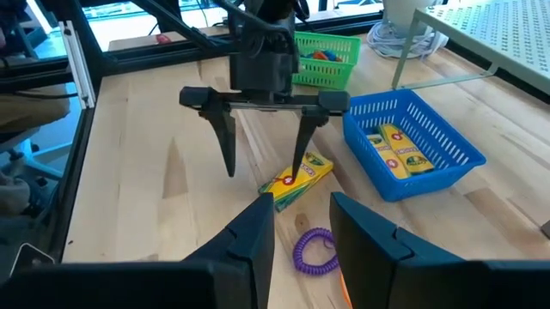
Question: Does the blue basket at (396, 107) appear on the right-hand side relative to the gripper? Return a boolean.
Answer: True

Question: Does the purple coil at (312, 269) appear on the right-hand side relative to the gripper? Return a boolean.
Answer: True

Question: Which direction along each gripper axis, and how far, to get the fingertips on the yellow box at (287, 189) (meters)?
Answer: Shift 0.003 m left, 0.099 m down and 0.197 m forward.

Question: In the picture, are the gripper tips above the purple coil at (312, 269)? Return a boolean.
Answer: True.

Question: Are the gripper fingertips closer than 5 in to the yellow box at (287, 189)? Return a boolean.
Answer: False

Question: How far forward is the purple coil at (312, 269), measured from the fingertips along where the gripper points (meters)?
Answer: The purple coil at (312, 269): 0.115 m.

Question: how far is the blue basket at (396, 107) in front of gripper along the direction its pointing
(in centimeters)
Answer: It's 31.0 cm.

